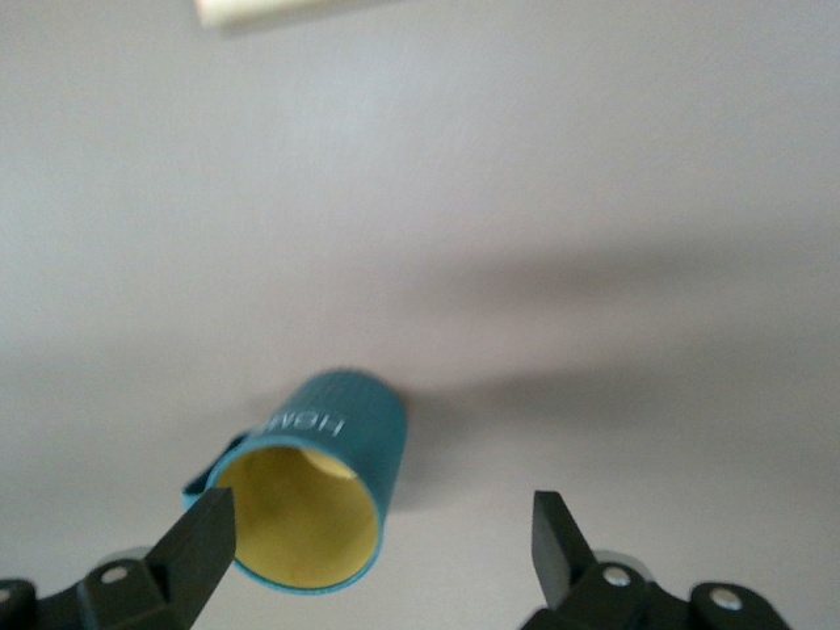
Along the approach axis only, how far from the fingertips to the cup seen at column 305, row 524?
0.097 m
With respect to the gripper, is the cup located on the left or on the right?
left
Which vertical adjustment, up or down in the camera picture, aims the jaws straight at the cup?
down
